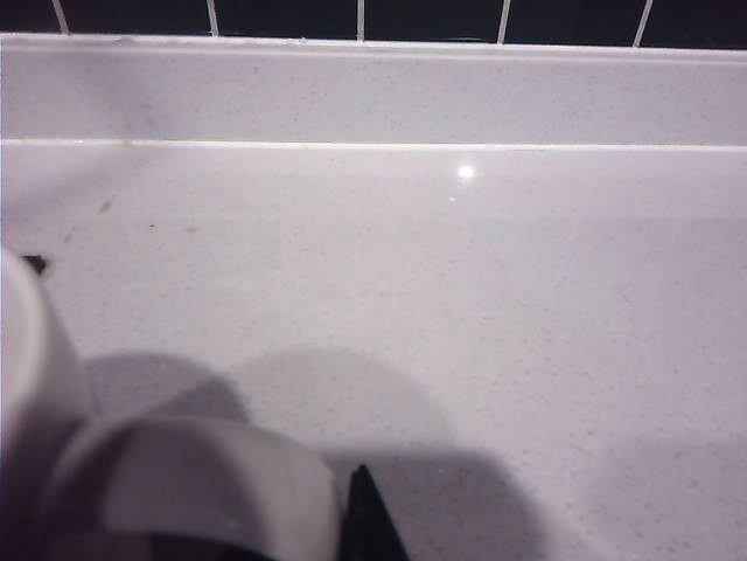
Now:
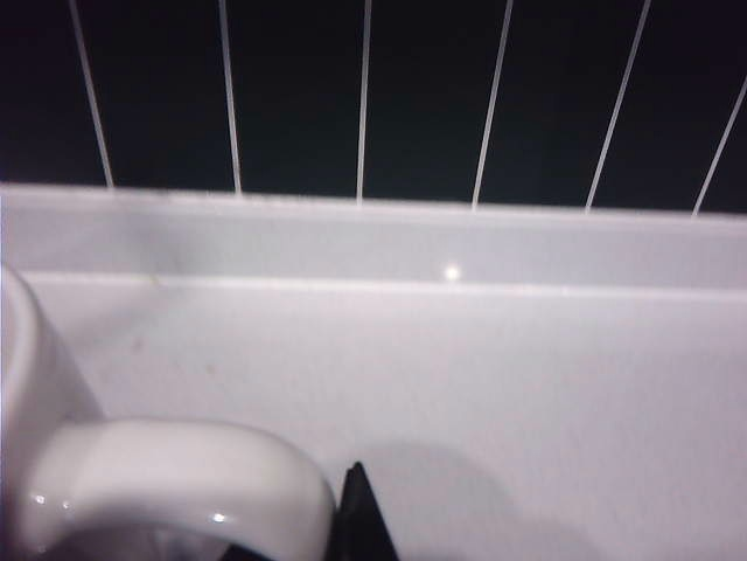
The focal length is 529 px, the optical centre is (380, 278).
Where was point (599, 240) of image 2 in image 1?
[649, 80]
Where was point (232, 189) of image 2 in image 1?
[208, 29]
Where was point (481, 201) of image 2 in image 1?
[507, 40]
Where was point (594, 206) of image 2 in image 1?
[643, 44]
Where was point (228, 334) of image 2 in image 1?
[211, 197]
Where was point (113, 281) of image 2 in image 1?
[80, 145]
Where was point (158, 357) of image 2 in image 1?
[129, 219]
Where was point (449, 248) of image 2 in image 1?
[469, 95]
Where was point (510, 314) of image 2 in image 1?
[541, 173]
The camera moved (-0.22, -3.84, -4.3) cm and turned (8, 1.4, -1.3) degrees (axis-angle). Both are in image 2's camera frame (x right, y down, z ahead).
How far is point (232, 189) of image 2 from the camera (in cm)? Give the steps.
In image 1: (208, 29)
Lens distortion: small
Without the rotation = (208, 29) rotated by (-8, -1.4, 1.3) degrees = (208, 109)
Shift in y = 109 − 189 = -80 px
Pixels from centre = 109 − 278 = -169 px
Depth = (focal length × move down − pixels from centre × move ahead) / shift = (529 × (-3.84) − (-169) × (-4.3)) / (-80) = (-2031.36 − 726.7) / (-80) = -2758.06 / (-80) = 34.5 cm
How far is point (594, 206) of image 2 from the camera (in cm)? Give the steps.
In image 1: (643, 44)
Lens distortion: small
Without the rotation = (643, 44) rotated by (-8, -1.4, 1.3) degrees = (619, 135)
Shift in y = 135 − 206 = -71 px
Pixels from centre = 135 − 278 = -143 px
Depth = (focal length × move down − pixels from centre × move ahead) / shift = (529 × (-3.84) − (-143) × (-4.3)) / (-71) = (-2031.36 − 614.9) / (-71) = -2646.26 / (-71) = 37.3 cm
